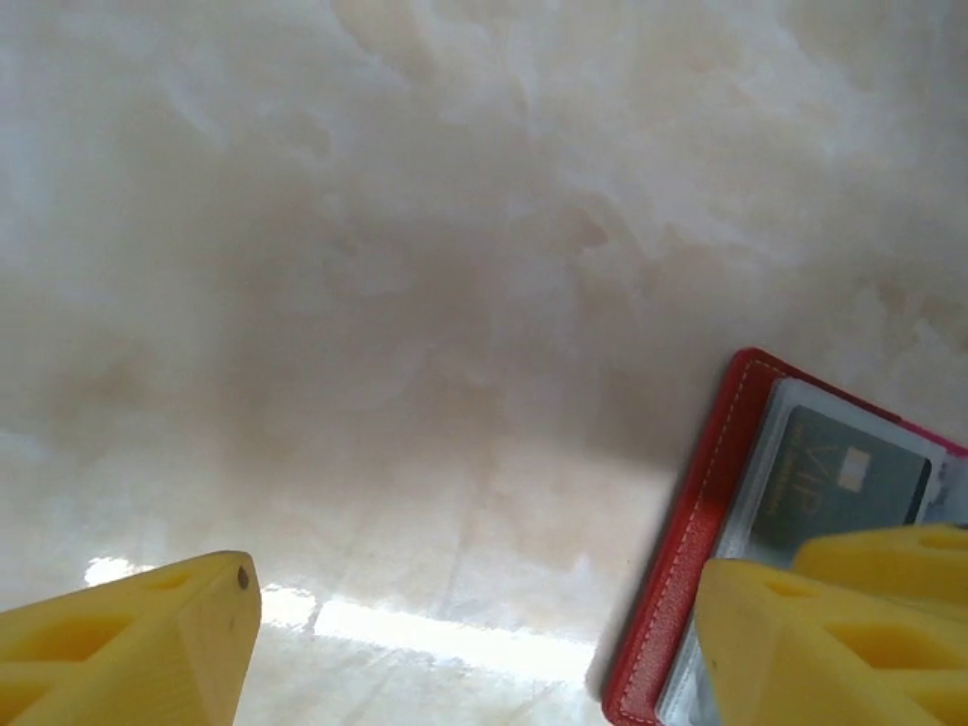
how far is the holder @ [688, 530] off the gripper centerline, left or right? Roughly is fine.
Right by 2 in
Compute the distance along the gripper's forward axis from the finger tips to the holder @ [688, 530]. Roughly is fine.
2 in
